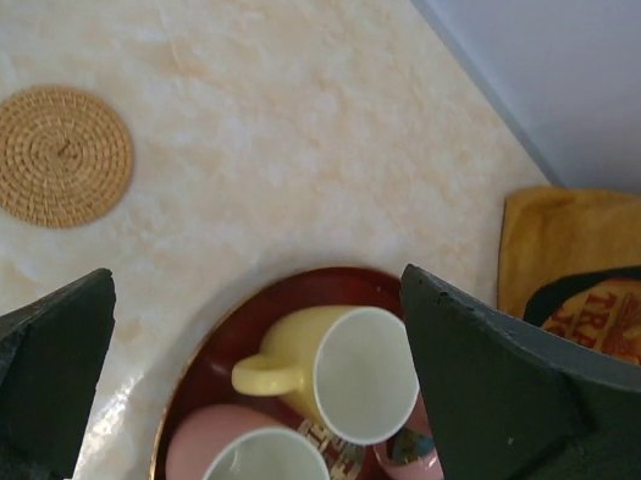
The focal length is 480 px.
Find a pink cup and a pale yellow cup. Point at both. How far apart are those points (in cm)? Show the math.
Pink cup: pixel (246, 459), depth ≈ 33.5 cm
Pale yellow cup: pixel (351, 369), depth ≈ 33.6 cm
Offset in the image plane ≈ 9.8 cm
Depth offset = 33.6 - 33.5 = 0.1 cm
Total distance = √(offset in the image plane² + depth offset²) = √(9.8² + 0.1²) = 9.8 cm
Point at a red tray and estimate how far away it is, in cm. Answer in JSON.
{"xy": [200, 362], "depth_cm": 34.2}
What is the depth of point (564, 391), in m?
0.069
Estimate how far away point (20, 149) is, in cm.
31.5
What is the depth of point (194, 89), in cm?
37.9
